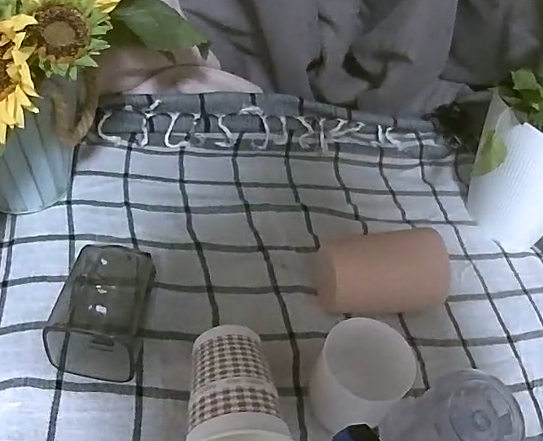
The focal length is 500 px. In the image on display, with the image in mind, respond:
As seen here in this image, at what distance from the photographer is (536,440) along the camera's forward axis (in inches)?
14.90

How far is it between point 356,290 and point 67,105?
11.61 inches

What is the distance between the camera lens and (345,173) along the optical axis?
24.06 inches

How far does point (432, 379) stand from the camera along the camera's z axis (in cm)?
40.9

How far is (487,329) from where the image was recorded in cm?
46.5

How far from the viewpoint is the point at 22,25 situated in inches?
10.80

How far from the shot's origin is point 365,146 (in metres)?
0.652

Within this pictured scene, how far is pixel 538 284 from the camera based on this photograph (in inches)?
21.03

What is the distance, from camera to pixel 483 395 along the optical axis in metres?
0.254

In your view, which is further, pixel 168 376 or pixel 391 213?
pixel 391 213

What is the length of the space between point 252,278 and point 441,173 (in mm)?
342

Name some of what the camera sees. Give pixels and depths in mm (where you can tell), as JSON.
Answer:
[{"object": "clear plastic cup", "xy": [456, 435]}, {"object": "sunflower vase", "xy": [16, 159], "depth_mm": 415}, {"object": "patterned paper cup", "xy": [238, 407], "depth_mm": 285}, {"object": "white plant pot", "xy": [529, 191], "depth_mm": 516}, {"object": "white cup", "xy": [362, 382], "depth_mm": 319}, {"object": "smoky square glass", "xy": [102, 313]}]

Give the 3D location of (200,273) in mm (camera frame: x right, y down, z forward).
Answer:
(-64, 48, 448)

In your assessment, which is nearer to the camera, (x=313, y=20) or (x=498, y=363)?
(x=498, y=363)

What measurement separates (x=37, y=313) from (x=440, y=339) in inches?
14.34

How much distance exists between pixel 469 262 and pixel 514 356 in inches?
4.85

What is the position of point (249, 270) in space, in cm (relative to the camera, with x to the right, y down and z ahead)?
(-2.0, 4.6, 46.3)

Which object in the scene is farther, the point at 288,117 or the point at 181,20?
the point at 288,117
